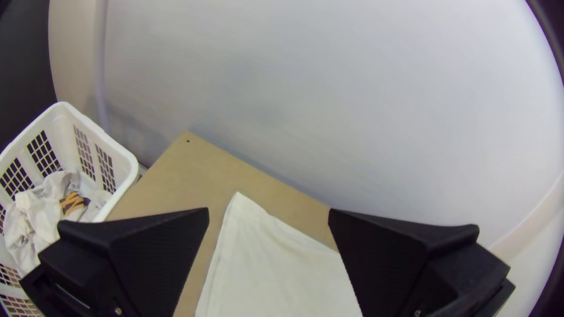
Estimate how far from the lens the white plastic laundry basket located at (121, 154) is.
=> about 13.8 in
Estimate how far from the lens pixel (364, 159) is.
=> about 16.9 in
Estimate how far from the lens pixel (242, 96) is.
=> about 16.3 in
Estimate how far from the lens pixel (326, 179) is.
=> about 19.5 in
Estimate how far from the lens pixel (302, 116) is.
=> about 16.1 in
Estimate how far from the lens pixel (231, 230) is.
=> about 13.8 in
